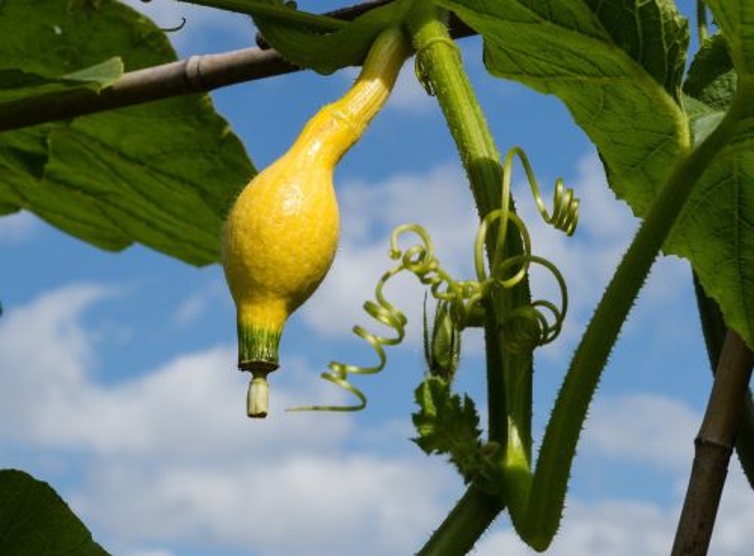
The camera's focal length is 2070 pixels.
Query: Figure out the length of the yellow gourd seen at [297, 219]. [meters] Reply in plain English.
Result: It measures roughly 0.128 m.
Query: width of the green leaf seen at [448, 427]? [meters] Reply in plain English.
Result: 0.021 m
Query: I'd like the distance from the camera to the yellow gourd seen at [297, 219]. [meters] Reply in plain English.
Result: That's 0.645 m.
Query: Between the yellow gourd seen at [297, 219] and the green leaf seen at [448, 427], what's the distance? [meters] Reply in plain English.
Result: approx 0.081 m
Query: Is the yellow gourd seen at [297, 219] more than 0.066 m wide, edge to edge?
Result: no
